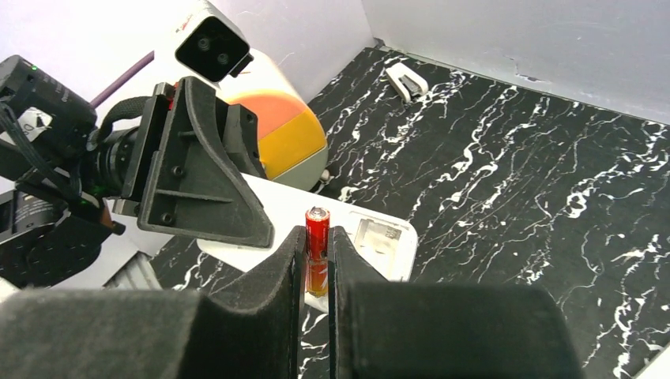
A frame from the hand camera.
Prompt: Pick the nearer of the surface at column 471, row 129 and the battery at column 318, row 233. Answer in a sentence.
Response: The battery at column 318, row 233 is nearer.

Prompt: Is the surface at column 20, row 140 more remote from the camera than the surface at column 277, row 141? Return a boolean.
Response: False

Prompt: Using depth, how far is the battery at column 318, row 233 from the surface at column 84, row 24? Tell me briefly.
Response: Somewhere around 0.561 meters.

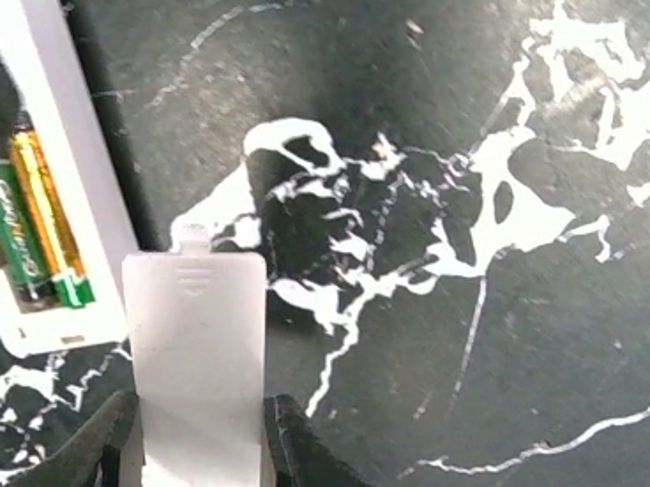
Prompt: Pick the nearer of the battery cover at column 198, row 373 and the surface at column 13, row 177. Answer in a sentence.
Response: The battery cover at column 198, row 373 is nearer.

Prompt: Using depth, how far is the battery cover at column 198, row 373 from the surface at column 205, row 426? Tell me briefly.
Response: Somewhere around 0.014 meters.

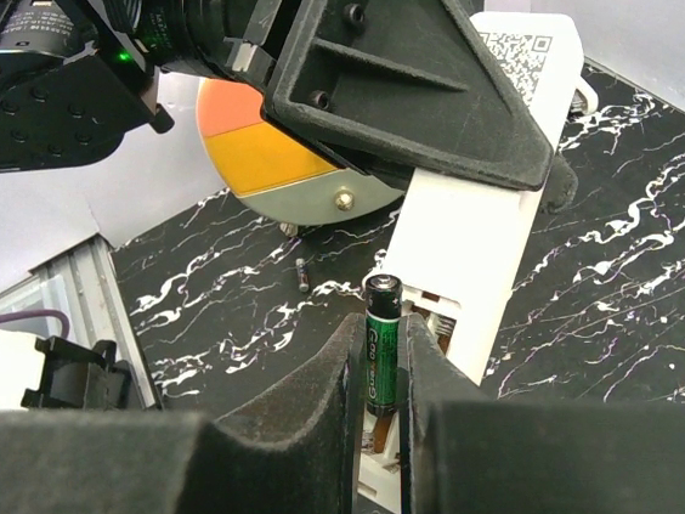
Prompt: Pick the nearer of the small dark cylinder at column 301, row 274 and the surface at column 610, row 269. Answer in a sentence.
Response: The surface at column 610, row 269 is nearer.

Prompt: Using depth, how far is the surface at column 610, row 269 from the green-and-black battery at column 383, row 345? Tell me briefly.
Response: Somewhere around 0.452 meters.

